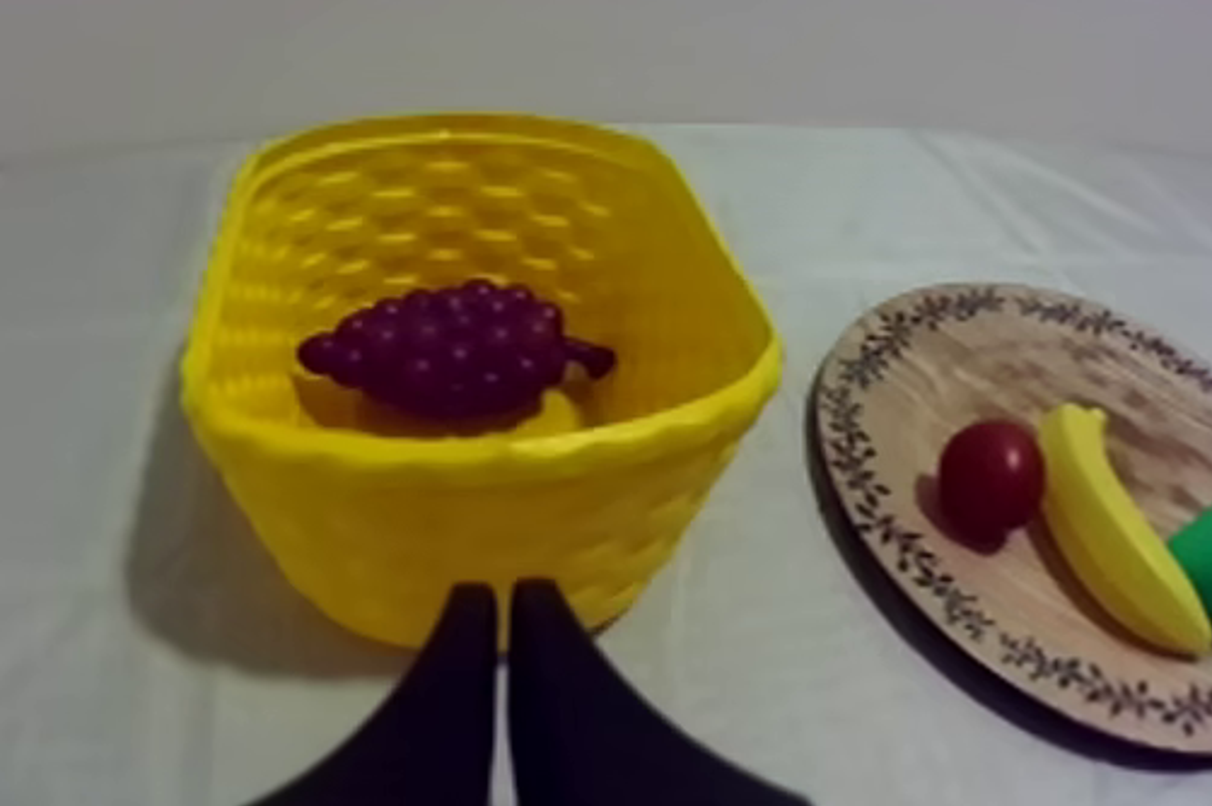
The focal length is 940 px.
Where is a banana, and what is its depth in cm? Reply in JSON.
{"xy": [1111, 534], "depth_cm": 32.8}
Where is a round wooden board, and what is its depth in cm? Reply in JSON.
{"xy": [921, 553], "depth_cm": 35.5}
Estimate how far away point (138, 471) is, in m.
0.401
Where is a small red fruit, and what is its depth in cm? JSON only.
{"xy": [991, 479], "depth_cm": 34.9}
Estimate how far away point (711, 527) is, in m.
0.384
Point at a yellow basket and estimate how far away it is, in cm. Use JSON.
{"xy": [464, 505], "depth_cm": 26.2}
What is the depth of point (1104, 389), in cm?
45.1
